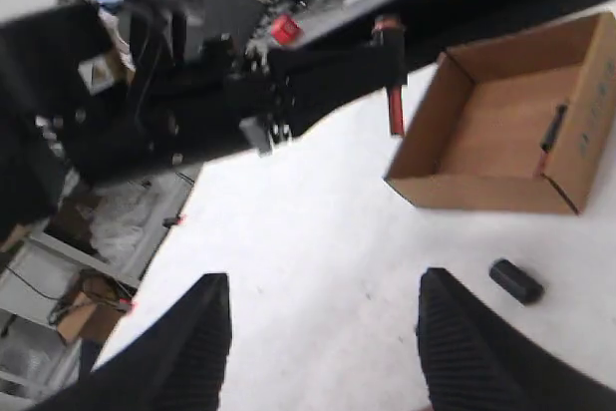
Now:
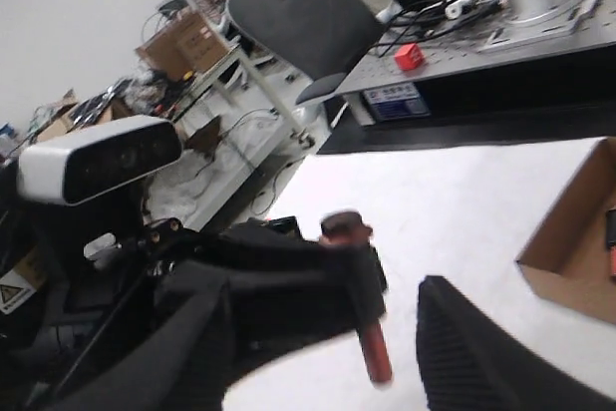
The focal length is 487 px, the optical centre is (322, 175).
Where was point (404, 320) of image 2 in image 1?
[309, 271]
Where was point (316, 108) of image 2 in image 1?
hidden
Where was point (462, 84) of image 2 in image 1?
[336, 42]
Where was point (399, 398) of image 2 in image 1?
[310, 343]
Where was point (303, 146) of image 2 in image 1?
hidden
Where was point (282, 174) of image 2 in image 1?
hidden
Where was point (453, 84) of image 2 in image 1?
[328, 45]
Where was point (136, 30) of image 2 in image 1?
hidden
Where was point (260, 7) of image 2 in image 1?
hidden
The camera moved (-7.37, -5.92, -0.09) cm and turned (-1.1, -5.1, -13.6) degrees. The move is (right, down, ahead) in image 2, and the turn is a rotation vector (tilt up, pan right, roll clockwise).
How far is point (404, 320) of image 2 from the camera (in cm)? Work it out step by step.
Match in image 1: (309, 271)
Lens distortion: small
With the camera's turn undone = (309, 271) rotated by (1.1, 5.1, 13.6) degrees = (331, 261)
Shift in x = 331 - 404 = -73 px
Pixels from centre = 331 - 322 = 9 px
Depth = (focal length · move right - pixels from centre · move ahead) / shift = (487 · (-7.37) - 9 · (-0.09)) / (-73) = (-3589.19 - (-0.81)) / (-73) = -3588.38 / (-73) = 49.2 cm
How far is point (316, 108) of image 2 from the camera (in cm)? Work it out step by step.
Match in image 1: hidden, so can't triangulate
Depth by eye ≈ 159.0 cm
